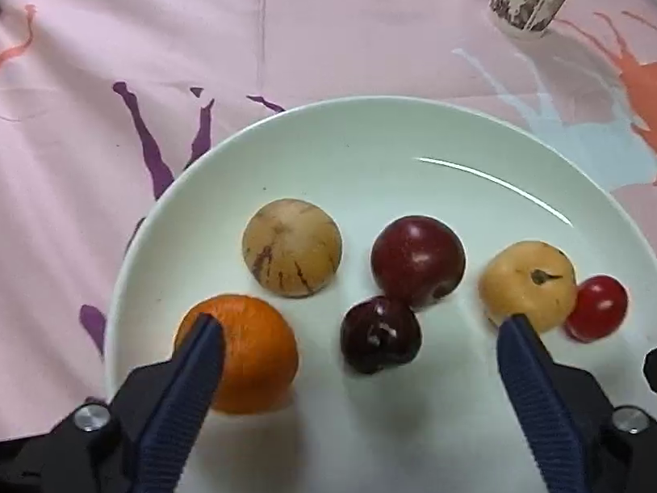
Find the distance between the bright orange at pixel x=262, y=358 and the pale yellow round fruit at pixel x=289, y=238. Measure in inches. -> distance from the bright orange at pixel x=262, y=358 to the pale yellow round fruit at pixel x=289, y=238 is roughly 2.0 inches
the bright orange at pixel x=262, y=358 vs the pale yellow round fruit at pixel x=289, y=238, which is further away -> Of the bright orange at pixel x=262, y=358 and the pale yellow round fruit at pixel x=289, y=238, the more distant from the viewpoint is the pale yellow round fruit.
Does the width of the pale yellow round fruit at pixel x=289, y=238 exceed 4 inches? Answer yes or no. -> no
